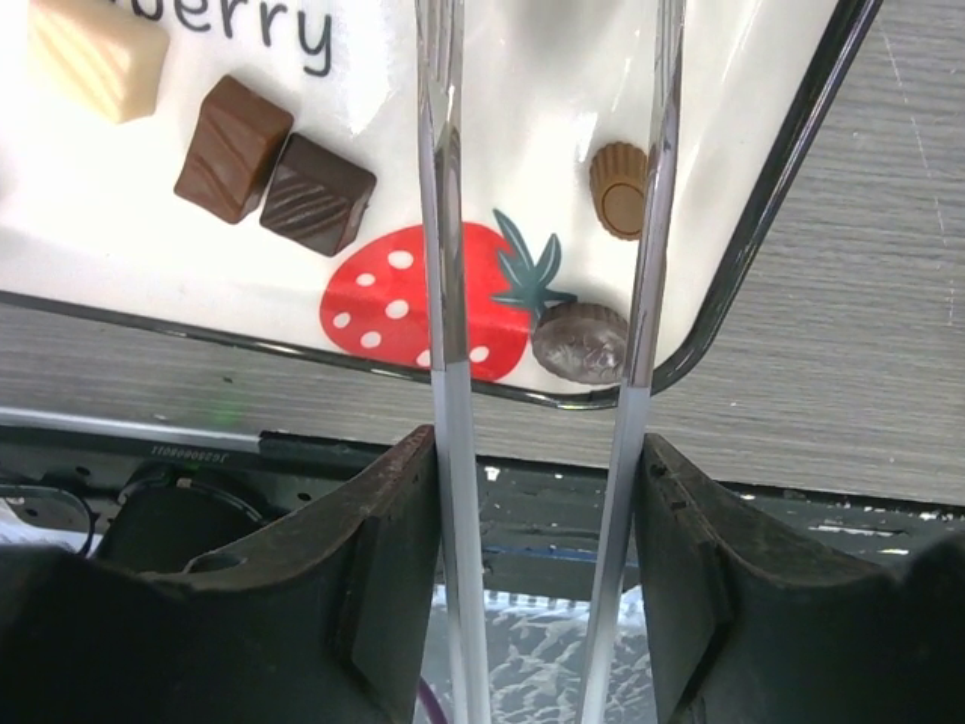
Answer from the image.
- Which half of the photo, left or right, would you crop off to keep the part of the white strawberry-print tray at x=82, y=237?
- Right
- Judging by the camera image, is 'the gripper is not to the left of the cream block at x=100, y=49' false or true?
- True
